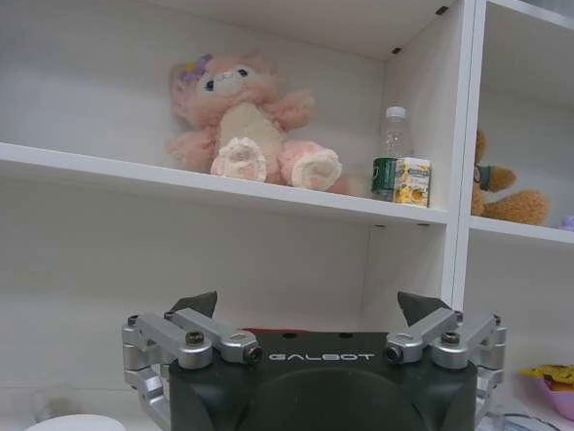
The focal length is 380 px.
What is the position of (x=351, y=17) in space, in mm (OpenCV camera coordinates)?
(110, -338, 643)

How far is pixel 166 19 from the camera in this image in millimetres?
672

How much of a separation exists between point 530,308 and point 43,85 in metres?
1.065

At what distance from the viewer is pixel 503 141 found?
2.793 feet

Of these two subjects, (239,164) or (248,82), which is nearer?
(239,164)

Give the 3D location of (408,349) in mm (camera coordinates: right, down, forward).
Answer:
(39, 43, 122)

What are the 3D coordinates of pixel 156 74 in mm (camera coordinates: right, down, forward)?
(-229, -247, 666)

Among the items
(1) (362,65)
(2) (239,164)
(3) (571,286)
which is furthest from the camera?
(3) (571,286)

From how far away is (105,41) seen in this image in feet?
2.124

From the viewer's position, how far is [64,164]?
16.18 inches

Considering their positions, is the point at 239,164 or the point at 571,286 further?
the point at 571,286

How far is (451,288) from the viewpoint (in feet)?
1.735

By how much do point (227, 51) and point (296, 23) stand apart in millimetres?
135

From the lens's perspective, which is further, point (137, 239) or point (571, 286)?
point (571, 286)

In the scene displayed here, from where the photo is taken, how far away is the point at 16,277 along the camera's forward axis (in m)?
0.602

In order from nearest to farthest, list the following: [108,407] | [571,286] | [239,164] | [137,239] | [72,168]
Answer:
[72,168], [239,164], [108,407], [137,239], [571,286]

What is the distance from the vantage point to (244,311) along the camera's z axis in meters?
0.688

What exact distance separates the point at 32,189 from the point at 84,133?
4.78 inches

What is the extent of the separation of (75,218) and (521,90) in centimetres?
92.9

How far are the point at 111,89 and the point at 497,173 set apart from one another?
0.728 metres

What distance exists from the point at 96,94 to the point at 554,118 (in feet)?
3.245

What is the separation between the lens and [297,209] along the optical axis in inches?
21.94

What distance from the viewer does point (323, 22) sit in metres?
0.668
